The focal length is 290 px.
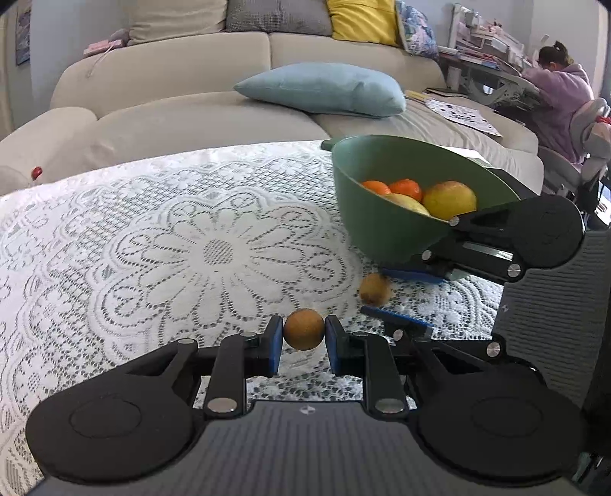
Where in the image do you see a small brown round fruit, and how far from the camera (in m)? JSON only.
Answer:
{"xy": [303, 335], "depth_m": 0.145}

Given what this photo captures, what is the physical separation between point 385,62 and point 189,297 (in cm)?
141.2

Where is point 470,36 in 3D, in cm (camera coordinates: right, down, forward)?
(104.4, -140.0, 118.5)

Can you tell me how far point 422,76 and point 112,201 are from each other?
1.528 metres

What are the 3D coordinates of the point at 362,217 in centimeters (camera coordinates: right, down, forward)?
(4.2, -2.8, 21.1)

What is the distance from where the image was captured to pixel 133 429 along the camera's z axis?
4.3 cm

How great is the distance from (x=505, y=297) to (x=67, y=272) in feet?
1.142

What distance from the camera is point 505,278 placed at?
0.116 meters

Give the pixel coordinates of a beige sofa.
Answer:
[191,95]

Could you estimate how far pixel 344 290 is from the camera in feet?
0.756

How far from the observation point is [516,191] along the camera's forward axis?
0.426 m

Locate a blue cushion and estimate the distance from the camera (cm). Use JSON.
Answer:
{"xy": [324, 91], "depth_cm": 63.4}

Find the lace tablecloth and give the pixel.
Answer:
(213, 251)

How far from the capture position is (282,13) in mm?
905

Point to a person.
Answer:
(560, 98)

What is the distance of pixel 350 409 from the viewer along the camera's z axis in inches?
2.24

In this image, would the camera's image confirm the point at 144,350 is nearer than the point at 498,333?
No

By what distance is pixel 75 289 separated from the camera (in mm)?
197

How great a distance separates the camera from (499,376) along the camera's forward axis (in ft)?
0.195

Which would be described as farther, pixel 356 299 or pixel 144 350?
pixel 356 299

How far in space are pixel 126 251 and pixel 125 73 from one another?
1.056 m

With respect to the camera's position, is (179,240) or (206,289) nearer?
(206,289)

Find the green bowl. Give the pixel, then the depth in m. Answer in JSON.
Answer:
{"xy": [382, 229], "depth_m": 0.202}
